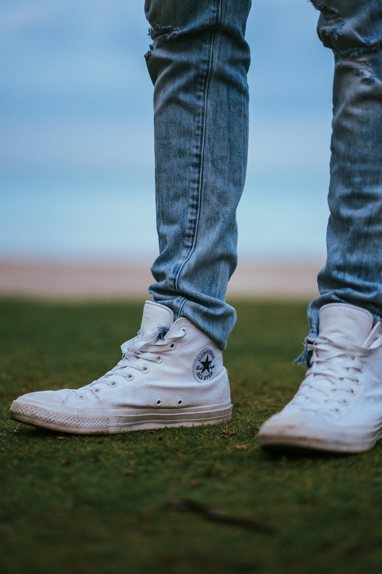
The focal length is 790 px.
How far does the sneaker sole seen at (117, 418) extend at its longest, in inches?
12.1
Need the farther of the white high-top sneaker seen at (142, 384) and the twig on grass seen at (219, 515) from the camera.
white high-top sneaker
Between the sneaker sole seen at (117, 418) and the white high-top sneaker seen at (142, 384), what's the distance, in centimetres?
6.1
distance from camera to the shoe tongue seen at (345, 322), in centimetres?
102.4
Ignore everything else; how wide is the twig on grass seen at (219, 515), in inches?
0.4
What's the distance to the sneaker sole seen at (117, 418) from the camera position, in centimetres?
111.9
